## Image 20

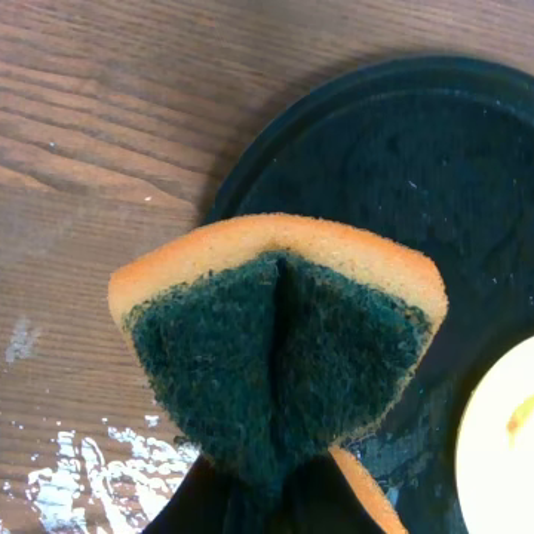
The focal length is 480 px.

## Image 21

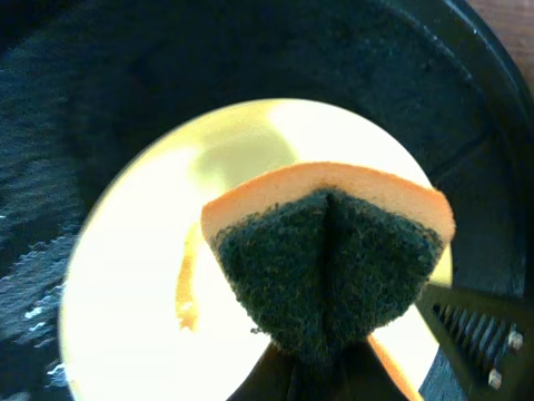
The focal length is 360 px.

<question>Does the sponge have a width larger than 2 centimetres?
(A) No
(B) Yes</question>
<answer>(B)</answer>
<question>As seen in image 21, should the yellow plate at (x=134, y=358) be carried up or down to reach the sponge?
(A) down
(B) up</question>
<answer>(B)</answer>
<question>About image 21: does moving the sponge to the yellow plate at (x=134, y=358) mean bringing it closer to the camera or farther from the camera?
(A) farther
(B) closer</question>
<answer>(A)</answer>
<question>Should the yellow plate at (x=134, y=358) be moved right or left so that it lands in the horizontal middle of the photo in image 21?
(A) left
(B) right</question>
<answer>(B)</answer>
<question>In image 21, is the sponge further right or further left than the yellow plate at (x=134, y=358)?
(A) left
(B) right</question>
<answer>(B)</answer>
